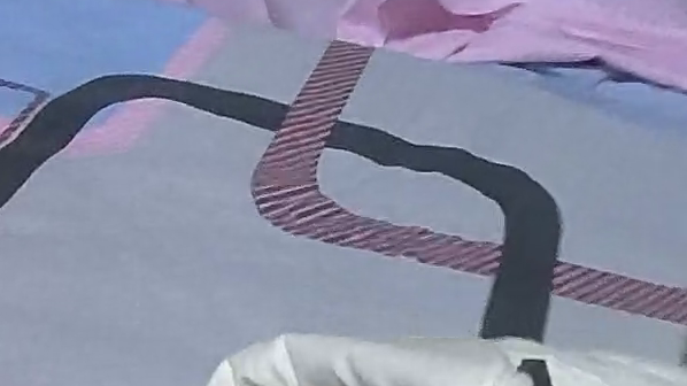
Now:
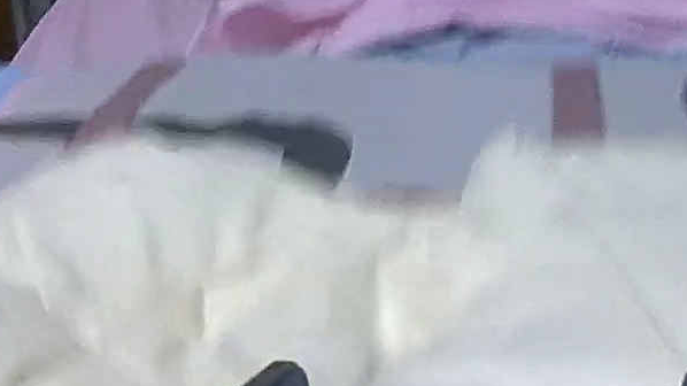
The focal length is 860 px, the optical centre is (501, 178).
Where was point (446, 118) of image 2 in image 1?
[633, 195]
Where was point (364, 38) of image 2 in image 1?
[513, 53]
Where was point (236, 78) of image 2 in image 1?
[428, 90]
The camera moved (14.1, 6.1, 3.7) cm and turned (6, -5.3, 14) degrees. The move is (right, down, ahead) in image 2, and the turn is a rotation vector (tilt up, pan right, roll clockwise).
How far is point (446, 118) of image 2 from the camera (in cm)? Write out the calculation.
Same point in image 1: (633, 195)
Lens distortion: small
Without the rotation = (633, 195) rotated by (-6, 5.3, -14) degrees = (727, 243)
Parallax in x = 727 - 446 = 281 px
Pixels from centre = 727 - 501 = 226 px
Depth = (focal length * move right - pixels from centre * move ahead) / parallax = (860 * 14.1 - 226 * 3.7) / 281 = (12126 - 836.2) / 281 = 11289.8 / 281 = 40.2 cm
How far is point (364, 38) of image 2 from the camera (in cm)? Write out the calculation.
Same point in image 1: (513, 53)
Lens distortion: small
Without the rotation = (513, 53) rotated by (-6, 5.3, -14) degrees = (572, 134)
Parallax in x = 572 - 364 = 208 px
Pixels from centre = 572 - 501 = 71 px
Depth = (focal length * move right - pixels from centre * move ahead) / parallax = (860 * 14.1 - 71 * 3.7) / 208 = (12126 - 262.7) / 208 = 11863.3 / 208 = 57.0 cm
